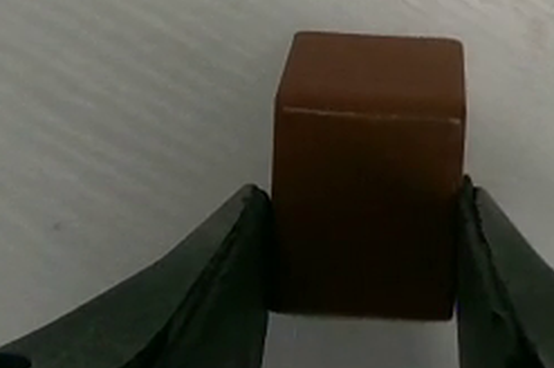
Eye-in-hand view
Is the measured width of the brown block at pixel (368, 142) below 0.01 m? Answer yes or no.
no

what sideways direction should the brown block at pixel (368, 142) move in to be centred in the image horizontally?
left

